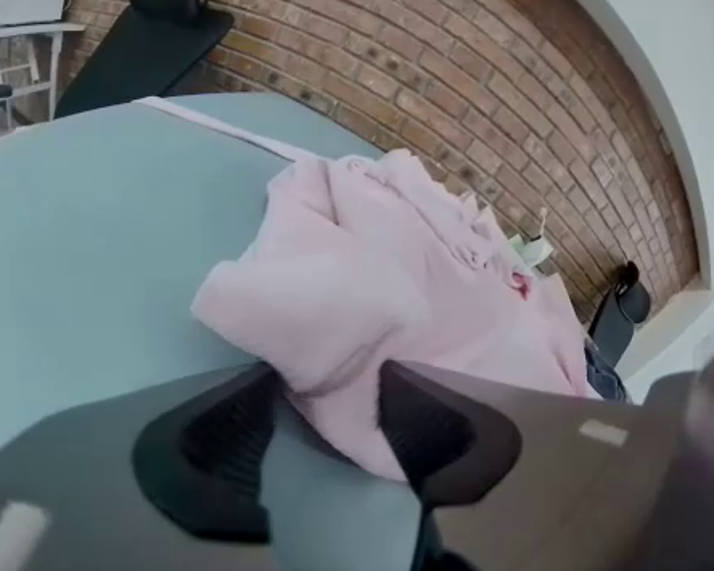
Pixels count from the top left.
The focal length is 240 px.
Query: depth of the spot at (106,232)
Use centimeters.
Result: About 9.8 cm.
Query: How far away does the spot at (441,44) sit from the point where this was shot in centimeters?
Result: About 41.6 cm.
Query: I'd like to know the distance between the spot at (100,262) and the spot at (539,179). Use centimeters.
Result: About 92.5 cm.
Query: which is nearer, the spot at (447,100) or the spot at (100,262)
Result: The spot at (100,262).
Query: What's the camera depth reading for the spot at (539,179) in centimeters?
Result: About 61.5 cm.
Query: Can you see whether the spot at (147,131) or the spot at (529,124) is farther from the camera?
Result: The spot at (529,124).
